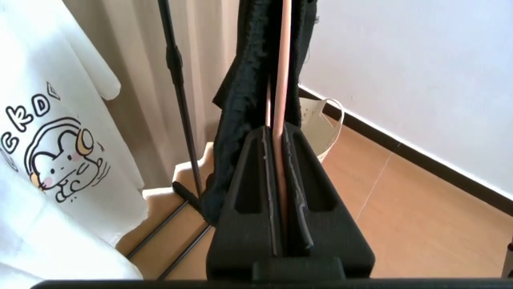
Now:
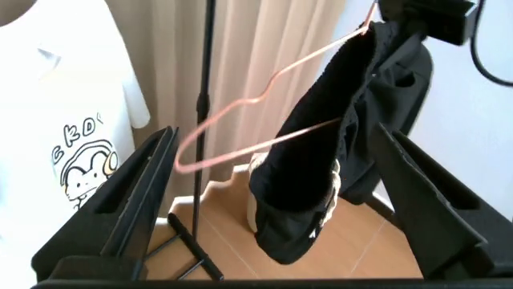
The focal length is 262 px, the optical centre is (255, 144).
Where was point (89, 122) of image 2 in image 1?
[39, 99]
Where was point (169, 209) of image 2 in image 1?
[172, 178]
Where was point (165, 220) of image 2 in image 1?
[170, 189]
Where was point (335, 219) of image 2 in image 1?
[340, 160]
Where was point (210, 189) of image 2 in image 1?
[209, 149]
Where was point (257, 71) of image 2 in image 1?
[233, 13]
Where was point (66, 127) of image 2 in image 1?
[10, 109]
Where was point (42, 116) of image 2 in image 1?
out of view
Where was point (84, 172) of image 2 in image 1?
[54, 157]
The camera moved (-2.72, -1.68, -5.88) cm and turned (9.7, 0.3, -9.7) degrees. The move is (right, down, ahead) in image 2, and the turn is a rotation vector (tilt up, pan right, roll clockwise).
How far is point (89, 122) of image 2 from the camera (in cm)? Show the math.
Same point in image 1: (39, 99)
Lens distortion: small
With the camera's turn undone = (39, 99) rotated by (-9.7, -0.3, 9.7) degrees = (49, 109)
Parallax in x = 49 - 89 = -40 px
Pixels from centre = 49 - 255 = -206 px
Depth = (focal length × move right - pixels from centre × move ahead) / parallax = (262 × (-2.72) - (-206) × (-5.88)) / (-40) = (-712.64 - 1211.28) / (-40) = -1923.92 / (-40) = 48.1 cm
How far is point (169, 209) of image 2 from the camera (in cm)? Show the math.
Same point in image 1: (172, 178)
Lens distortion: small
With the camera's turn undone = (172, 178) rotated by (-9.7, -0.3, 9.7) degrees = (159, 209)
Parallax in x = 159 - 169 = -10 px
Pixels from centre = 159 - 255 = -96 px
Depth = (focal length × move right - pixels from centre × move ahead) / parallax = (262 × (-2.72) - (-96) × (-5.88)) / (-10) = (-712.64 - 564.48) / (-10) = -1277.12 / (-10) = 127.7 cm
